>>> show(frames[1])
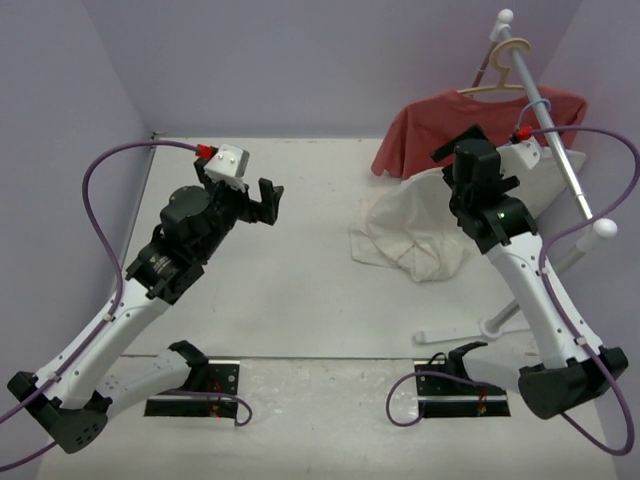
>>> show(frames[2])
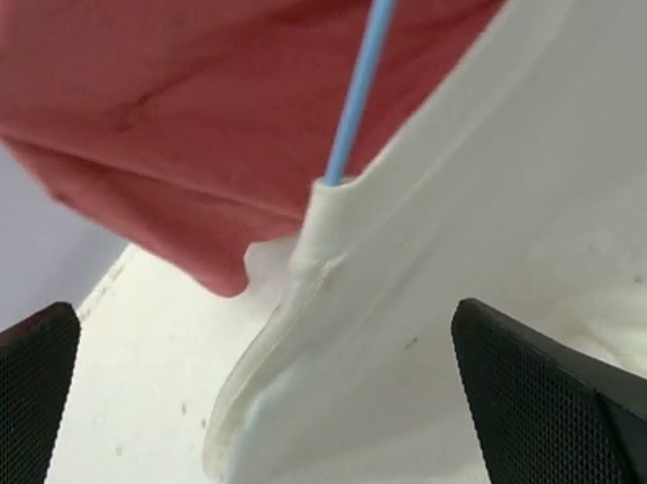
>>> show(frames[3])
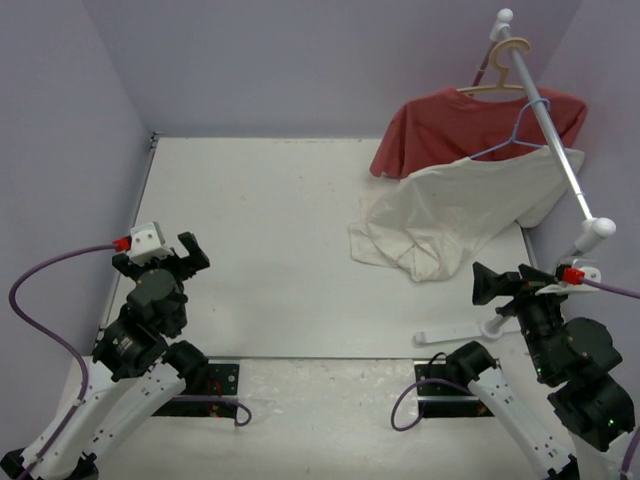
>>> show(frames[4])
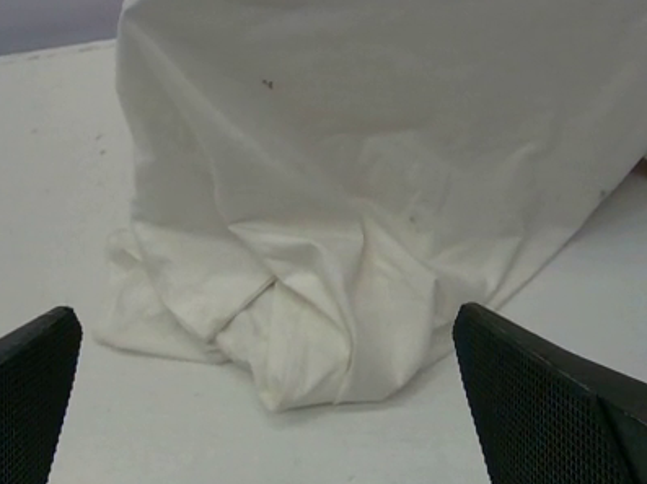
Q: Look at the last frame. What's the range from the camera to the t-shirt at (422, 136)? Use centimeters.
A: Close to 45.7 centimeters.
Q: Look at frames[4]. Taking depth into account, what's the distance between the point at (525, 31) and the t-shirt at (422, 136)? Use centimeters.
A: About 9.8 centimeters apart.
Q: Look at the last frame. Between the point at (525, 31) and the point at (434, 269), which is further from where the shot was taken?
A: I'd go with the point at (434, 269).
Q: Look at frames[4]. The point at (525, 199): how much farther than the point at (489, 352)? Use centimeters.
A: Estimated 37.3 centimeters.
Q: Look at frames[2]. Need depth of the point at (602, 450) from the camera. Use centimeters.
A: Maybe 9.0 centimeters.
